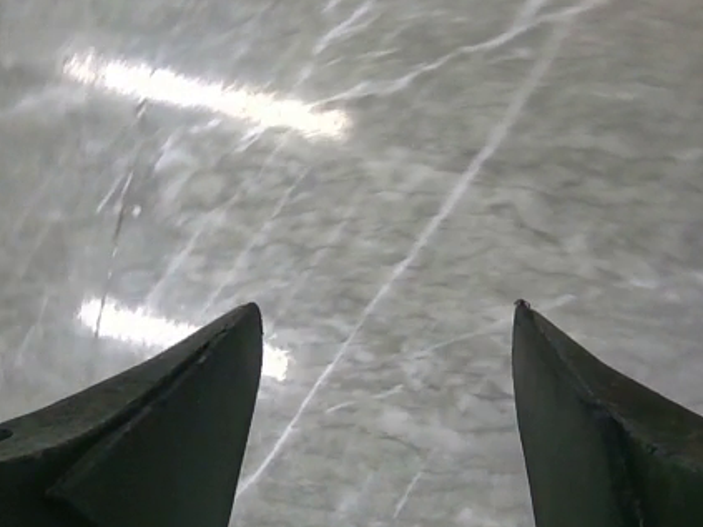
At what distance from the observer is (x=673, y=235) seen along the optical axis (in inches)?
13.36

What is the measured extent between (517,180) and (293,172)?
12.3cm

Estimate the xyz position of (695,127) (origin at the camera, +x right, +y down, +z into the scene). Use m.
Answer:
(0.185, -0.073, 0.333)

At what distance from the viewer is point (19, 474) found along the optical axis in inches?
2.55

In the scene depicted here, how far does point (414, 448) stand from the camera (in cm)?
36.8

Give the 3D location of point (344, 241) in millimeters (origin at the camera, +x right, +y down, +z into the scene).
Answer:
(-3, -12, 363)

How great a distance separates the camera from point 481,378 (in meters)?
0.36

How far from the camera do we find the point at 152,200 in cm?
37.5

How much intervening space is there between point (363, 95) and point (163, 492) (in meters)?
0.29

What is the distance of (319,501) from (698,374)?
0.731ft

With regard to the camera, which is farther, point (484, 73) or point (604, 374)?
point (484, 73)

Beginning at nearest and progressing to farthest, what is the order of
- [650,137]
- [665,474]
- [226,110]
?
[665,474] < [650,137] < [226,110]

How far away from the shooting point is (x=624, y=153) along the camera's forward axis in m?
0.34

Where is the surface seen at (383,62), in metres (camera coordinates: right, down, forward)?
(0.017, -0.110, 0.352)

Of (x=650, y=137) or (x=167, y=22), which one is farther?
(x=167, y=22)

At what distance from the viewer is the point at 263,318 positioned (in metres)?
0.37

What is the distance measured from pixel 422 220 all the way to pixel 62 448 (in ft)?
0.96

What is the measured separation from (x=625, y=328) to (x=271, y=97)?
0.23 m

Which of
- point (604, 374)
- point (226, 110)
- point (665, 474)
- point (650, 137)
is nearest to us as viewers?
point (665, 474)

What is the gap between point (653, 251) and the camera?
341 mm

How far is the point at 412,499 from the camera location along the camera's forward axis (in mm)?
370

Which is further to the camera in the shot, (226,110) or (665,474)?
(226,110)

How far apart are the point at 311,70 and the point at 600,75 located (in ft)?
0.51
